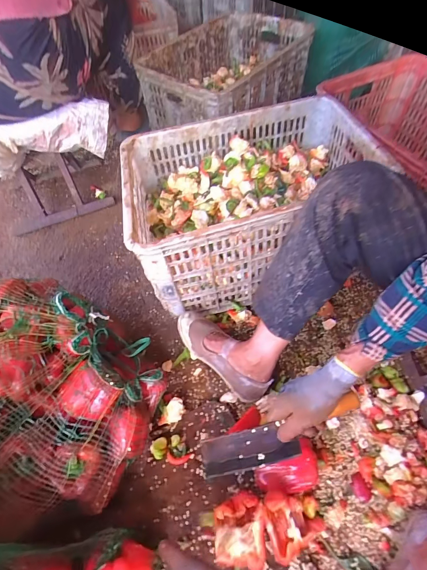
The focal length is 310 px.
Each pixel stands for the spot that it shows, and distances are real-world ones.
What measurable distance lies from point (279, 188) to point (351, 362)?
0.459 meters

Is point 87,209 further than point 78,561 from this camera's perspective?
Yes

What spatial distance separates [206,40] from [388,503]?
1487 mm

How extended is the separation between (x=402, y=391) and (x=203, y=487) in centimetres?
44.1

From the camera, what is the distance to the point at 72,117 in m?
0.758

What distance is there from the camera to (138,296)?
0.850m

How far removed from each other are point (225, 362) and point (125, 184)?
415 millimetres

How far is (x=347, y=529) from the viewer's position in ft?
1.794

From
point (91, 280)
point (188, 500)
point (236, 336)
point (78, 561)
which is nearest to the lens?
point (78, 561)

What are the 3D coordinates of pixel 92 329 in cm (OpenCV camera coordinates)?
(-23.3, 8.6, 60.5)

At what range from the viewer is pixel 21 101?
2.157 ft

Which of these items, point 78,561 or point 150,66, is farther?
point 150,66

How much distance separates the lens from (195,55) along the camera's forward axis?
1.179 m

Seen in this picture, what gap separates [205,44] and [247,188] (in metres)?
0.811

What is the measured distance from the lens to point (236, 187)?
2.436ft

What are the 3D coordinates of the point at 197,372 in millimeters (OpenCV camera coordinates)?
(-37, 200, 720)

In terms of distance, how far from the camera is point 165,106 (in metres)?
1.013

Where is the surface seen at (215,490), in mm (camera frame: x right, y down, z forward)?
(3, 379, 579)

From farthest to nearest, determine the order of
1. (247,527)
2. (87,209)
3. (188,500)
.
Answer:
(87,209) → (188,500) → (247,527)

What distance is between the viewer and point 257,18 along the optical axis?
127.1 centimetres

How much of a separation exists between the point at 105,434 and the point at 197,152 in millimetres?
672

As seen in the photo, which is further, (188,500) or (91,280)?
(91,280)

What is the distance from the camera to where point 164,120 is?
108.5 centimetres
